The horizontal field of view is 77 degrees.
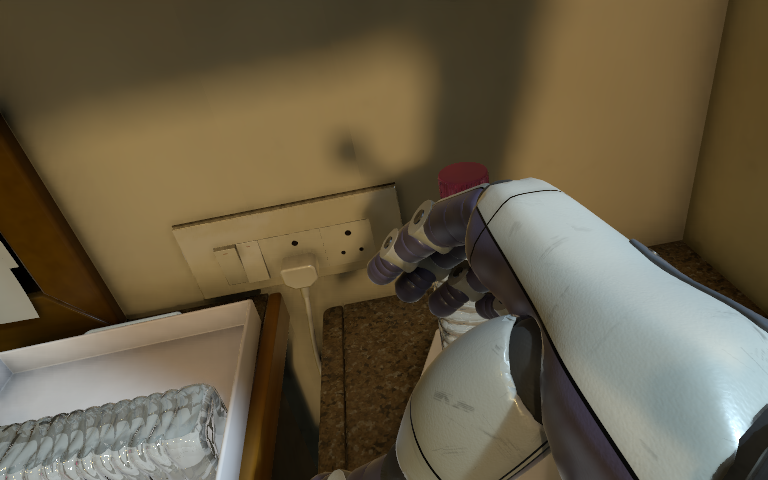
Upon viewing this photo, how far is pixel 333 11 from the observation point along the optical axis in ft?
1.27

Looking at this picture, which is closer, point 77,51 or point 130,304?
point 77,51

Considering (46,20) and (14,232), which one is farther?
(14,232)

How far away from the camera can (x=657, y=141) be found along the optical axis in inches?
18.67

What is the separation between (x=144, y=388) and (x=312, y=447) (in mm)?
314

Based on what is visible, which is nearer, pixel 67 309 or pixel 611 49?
pixel 611 49

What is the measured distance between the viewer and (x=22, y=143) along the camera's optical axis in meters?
0.42

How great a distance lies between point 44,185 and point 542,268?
0.48 m

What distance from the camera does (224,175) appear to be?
1.490 feet

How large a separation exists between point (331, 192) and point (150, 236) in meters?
0.19

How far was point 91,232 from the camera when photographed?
47.4 cm

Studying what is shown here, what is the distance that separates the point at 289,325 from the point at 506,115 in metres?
0.33

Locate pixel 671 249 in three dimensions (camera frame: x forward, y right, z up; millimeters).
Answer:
(528, 314, -10)

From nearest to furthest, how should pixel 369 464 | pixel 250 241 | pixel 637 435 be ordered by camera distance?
1. pixel 637 435
2. pixel 369 464
3. pixel 250 241

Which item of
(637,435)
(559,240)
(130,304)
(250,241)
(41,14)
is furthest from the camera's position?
(130,304)

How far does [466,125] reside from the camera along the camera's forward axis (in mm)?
449

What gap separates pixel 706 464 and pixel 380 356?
16.50 inches

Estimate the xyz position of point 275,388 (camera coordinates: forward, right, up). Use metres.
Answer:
(0.440, -0.099, -0.135)

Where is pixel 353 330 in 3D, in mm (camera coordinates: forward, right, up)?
(507, -32, -95)

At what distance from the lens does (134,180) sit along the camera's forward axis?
0.45m

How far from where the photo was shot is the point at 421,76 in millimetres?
421

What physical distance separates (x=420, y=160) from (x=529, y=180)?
0.33 m

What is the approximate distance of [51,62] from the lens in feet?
1.28
